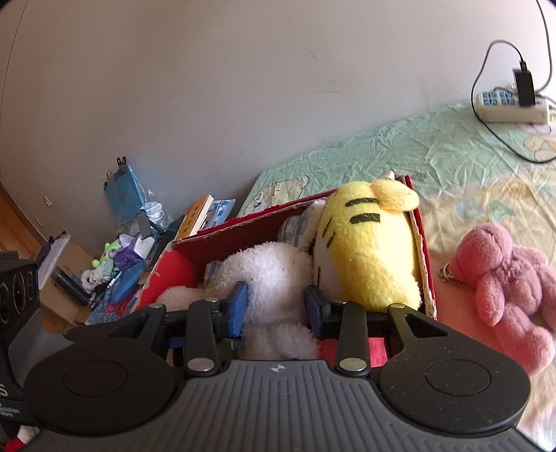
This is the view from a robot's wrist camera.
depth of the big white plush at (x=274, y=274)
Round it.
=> 15 centimeters
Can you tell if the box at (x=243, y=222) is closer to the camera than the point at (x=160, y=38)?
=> Yes
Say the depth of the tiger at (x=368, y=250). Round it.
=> 12 centimeters
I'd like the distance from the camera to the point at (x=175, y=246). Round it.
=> 32 centimeters
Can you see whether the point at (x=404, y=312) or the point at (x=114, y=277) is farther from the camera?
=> The point at (x=114, y=277)
